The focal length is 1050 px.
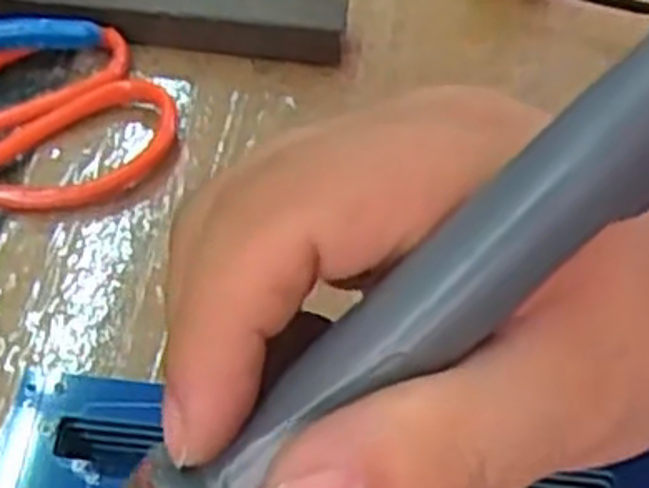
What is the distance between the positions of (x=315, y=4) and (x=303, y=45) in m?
0.015

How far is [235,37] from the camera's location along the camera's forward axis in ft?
1.159

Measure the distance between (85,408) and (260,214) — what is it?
107mm

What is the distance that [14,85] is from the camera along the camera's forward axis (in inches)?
13.99

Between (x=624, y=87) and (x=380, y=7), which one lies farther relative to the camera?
(x=380, y=7)

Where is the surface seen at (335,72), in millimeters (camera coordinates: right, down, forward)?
(4, -58, 358)

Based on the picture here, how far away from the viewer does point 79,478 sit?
240mm

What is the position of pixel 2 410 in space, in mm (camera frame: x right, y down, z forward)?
(-84, 44, 270)

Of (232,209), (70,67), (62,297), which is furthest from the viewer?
(70,67)

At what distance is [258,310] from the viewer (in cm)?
16.8

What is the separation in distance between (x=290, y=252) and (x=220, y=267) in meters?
0.011

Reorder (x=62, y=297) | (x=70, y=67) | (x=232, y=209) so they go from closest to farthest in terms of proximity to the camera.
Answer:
(x=232, y=209)
(x=62, y=297)
(x=70, y=67)

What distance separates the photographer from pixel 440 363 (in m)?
0.172

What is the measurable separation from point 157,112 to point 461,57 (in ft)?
0.360

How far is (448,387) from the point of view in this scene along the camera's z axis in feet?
0.543

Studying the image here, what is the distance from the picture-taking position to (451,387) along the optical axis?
165 millimetres

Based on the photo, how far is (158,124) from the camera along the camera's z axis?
13.31 inches

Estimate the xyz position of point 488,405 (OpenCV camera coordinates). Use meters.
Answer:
(0.026, 0.025, 0.167)

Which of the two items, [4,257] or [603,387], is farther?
[4,257]

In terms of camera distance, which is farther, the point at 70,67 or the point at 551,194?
the point at 70,67

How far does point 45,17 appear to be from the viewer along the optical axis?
350mm

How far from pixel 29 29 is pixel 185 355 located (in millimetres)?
208

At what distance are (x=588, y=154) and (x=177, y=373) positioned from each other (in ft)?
0.244
